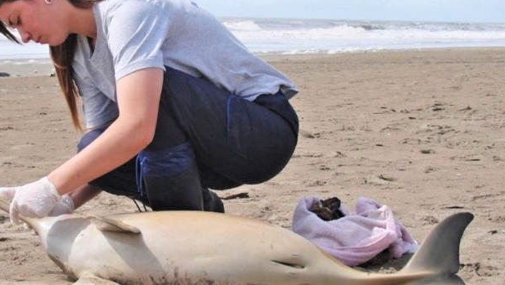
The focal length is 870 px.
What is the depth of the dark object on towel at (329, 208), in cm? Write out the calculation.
Edges: (309, 210), (341, 210)
Actual size ≈ 13.0 cm
Apparent size = 341 - 309 = 32 px
Depth = focal length · actual size / apparent size = 870 · 13.0 / 32 = 353.4 cm
